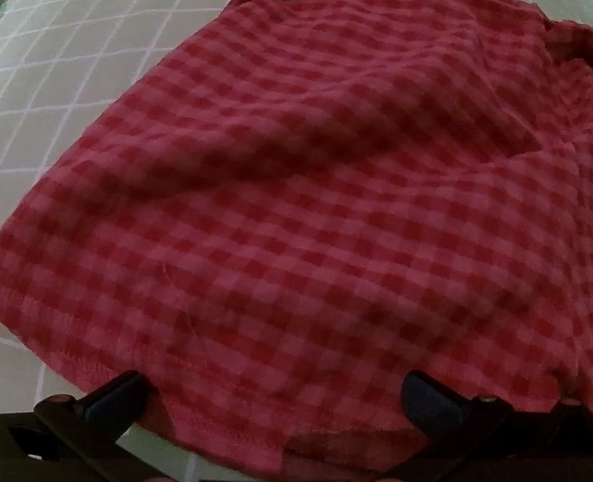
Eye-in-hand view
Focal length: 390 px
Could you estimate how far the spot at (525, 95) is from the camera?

The spot at (525, 95) sits about 19.0 cm away.

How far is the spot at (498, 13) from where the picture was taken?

21.7 cm.

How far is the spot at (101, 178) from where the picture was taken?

Maybe 14.3 cm.

